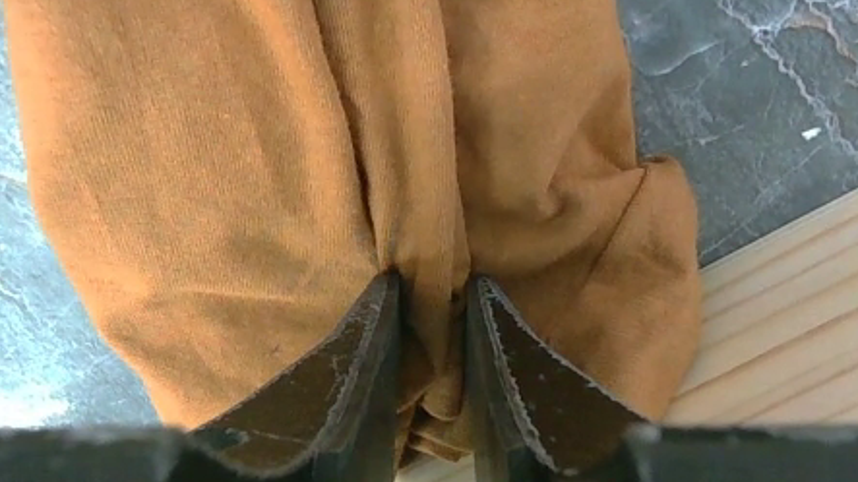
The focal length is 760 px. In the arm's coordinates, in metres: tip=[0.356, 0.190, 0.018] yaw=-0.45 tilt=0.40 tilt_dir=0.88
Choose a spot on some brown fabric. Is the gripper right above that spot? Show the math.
Brown fabric: pixel (318, 59)
Spot straight below the gripper: (432, 291)
Offset right in the picture ≈ -0.018 m
Offset up in the picture ≈ 0.049 m
Picture right, in the arm's axes = (cos(yaw), sin(yaw)) = (cos(-0.45), sin(-0.45)) = (0.900, -0.435)
Picture up, in the arm's axes = (-sin(yaw), cos(yaw)) = (0.435, 0.900)
Move = offset right × picture right + offset up × picture up = -0.018 × (0.900, -0.435) + 0.049 × (0.435, 0.900) = (0.005, 0.052) m
Target = tip + move = (0.356, 0.190) + (0.005, 0.052) = (0.361, 0.242) m
Length of the move = √(0.005² + 0.052²) = 0.052 m
Lined up (within 0.02 m)? 0.052 ≥ 0.02, so no
